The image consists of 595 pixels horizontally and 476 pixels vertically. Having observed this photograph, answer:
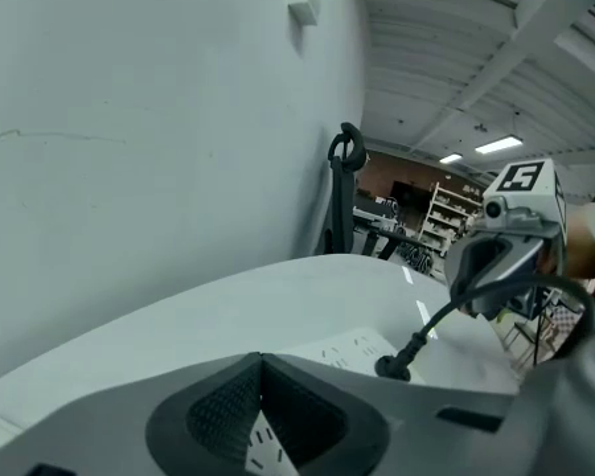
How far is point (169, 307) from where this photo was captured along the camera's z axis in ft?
0.677

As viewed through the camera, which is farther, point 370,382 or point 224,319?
point 224,319

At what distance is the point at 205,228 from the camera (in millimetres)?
304

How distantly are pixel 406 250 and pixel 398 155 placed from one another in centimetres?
276.6

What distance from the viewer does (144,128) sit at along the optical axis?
0.161 m

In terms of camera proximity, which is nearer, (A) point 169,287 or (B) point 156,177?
(B) point 156,177

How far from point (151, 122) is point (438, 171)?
18.779ft

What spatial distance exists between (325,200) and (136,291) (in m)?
1.052

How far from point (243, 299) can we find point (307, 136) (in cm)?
56.5

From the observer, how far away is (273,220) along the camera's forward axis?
56.1 cm

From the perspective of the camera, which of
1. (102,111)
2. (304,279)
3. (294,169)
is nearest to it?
(102,111)

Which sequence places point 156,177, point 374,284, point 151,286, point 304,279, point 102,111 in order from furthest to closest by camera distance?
point 374,284 > point 304,279 > point 151,286 > point 156,177 > point 102,111

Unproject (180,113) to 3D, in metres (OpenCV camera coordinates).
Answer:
(-0.135, -0.157, 0.197)

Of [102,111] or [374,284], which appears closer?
[102,111]

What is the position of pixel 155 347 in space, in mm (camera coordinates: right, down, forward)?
(-138, 108, 149)

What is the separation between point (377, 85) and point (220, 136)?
11.231 ft

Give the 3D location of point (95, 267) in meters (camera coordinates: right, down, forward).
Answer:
(-0.206, 0.027, 0.142)

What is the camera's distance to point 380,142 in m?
4.957

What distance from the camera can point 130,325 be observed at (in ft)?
0.520

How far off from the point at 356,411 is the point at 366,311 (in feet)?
0.919

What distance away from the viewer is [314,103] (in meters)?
0.600

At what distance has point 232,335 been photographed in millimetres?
198

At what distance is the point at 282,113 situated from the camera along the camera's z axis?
1.416ft
